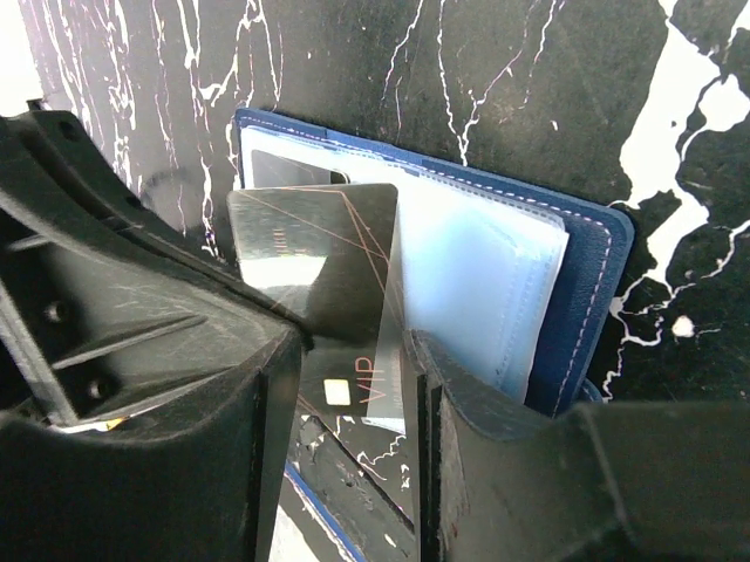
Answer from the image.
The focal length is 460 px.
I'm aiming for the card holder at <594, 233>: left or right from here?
Right.

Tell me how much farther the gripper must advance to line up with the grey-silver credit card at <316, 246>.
1.9 centimetres.

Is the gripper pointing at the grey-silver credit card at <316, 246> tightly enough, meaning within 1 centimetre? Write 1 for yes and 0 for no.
0

